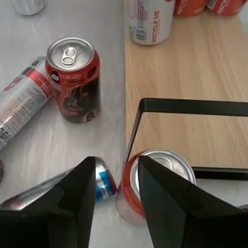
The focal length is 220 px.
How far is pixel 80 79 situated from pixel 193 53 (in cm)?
20.8

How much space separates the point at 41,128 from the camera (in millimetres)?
339

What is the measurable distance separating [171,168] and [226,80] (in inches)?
8.32

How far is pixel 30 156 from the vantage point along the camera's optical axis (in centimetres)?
31.7

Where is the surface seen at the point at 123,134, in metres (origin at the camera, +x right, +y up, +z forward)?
(-0.003, -0.017, 0.348)

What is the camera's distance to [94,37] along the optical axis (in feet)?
1.424

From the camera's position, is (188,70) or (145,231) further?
(188,70)

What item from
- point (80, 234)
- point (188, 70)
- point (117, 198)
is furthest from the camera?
point (188, 70)

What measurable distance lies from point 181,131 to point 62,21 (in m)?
0.330

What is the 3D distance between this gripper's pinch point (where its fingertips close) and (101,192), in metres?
0.163

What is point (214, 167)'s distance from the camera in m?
0.289

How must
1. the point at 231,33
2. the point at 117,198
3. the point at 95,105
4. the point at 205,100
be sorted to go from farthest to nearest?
the point at 231,33, the point at 95,105, the point at 117,198, the point at 205,100

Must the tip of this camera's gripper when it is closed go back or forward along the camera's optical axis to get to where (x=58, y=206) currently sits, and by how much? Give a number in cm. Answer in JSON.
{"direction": "back", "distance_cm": 5.2}

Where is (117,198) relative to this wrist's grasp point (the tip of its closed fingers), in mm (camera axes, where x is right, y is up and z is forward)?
(-4, -75, 175)

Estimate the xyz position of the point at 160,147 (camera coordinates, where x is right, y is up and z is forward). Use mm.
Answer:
(46, -30, 295)

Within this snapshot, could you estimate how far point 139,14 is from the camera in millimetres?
311

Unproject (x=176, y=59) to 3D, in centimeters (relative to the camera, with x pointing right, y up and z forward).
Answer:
(7.9, 10.0, 36.2)

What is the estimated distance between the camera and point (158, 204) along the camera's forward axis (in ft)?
0.264

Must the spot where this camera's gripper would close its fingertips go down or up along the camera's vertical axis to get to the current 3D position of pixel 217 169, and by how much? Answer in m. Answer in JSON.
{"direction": "down", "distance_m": 0.036}

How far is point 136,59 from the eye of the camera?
1.170 feet

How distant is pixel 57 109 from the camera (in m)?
0.356

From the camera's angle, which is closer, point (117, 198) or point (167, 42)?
point (117, 198)

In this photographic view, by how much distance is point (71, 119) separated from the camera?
0.331 m

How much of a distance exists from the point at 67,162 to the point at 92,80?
0.131 meters

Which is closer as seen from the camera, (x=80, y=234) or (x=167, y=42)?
(x=80, y=234)

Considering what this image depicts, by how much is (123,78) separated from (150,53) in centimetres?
6.3

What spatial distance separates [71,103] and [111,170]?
0.112 m
